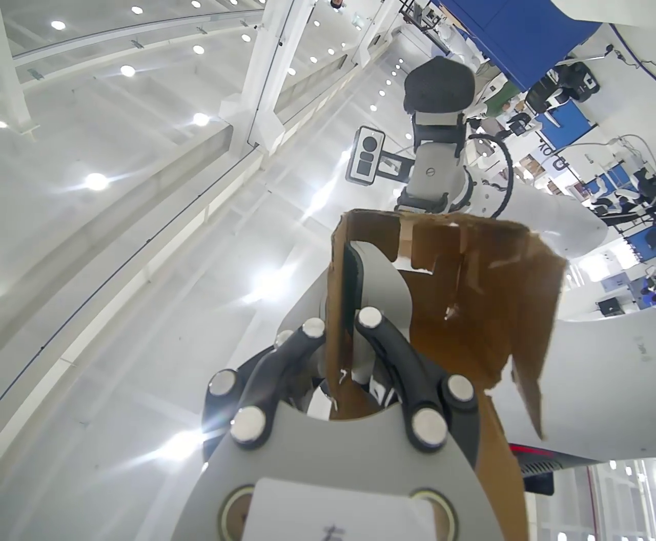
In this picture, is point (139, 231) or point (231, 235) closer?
point (139, 231)

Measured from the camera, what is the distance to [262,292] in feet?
12.120

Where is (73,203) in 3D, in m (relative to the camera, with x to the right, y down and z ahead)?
(-2.961, -0.593, 2.516)

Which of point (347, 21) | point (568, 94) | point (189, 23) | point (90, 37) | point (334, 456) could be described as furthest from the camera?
point (347, 21)

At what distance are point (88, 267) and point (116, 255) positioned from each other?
0.321 metres

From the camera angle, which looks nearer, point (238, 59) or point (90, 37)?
point (90, 37)

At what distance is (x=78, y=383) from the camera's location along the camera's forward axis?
2483mm

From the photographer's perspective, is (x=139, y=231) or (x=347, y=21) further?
(x=347, y=21)

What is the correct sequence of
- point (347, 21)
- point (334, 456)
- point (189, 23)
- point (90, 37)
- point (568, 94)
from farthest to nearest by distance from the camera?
point (347, 21) > point (189, 23) > point (90, 37) > point (568, 94) > point (334, 456)

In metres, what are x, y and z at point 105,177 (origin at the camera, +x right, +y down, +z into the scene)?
(-2.790, -0.954, 2.760)

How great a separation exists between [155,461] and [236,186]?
381.0cm

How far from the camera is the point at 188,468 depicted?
105.11 inches

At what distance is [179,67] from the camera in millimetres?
3774

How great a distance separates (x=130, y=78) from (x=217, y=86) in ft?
4.157

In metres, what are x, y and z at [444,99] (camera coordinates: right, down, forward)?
(0.093, -0.134, 0.207)

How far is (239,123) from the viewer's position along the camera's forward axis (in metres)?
4.023

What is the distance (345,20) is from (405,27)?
149.4 centimetres

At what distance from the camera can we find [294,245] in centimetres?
413.7

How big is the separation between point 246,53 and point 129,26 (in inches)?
78.23

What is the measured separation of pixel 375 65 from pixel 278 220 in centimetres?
545.7

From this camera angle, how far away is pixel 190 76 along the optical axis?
150.91 inches

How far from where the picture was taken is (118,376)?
268.5cm

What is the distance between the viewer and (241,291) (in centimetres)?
359.4
